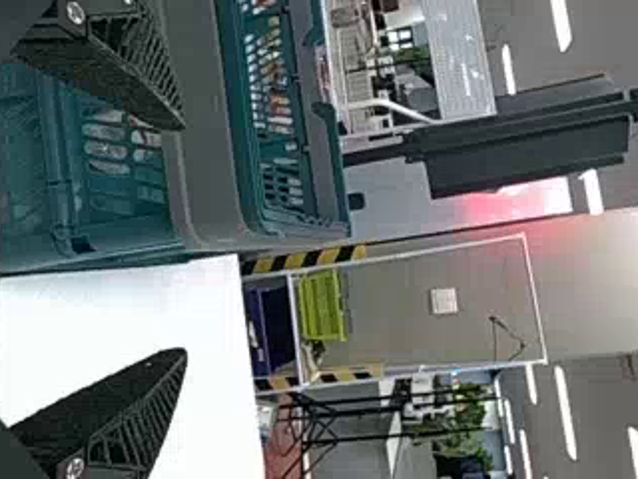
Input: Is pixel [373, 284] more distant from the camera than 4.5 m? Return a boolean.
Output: false
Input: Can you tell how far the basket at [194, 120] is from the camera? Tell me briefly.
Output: It's 0.28 m away.
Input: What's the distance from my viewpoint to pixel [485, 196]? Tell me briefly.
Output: I'd estimate 2.18 m.
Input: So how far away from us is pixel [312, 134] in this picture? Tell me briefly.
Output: 0.57 m, roughly.
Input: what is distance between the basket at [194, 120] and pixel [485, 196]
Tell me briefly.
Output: It comes to 2.13 m.
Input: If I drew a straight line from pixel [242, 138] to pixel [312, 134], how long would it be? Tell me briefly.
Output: About 0.30 m.
